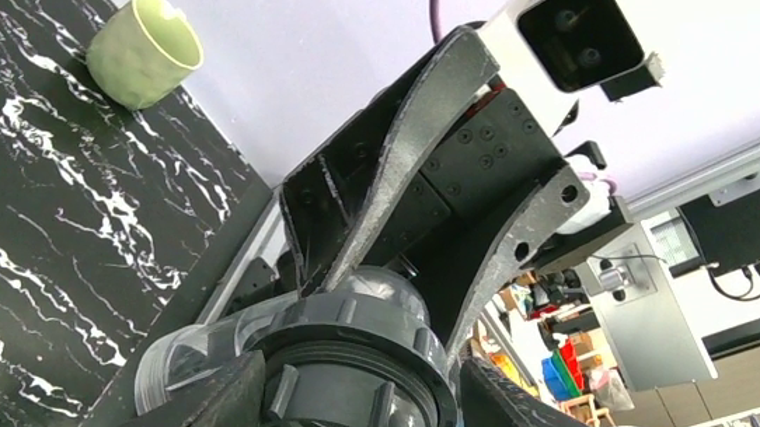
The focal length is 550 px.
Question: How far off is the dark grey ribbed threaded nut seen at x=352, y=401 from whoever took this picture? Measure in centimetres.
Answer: about 13.9 centimetres

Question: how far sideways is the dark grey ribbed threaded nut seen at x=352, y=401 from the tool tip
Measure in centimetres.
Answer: 0.2 centimetres left

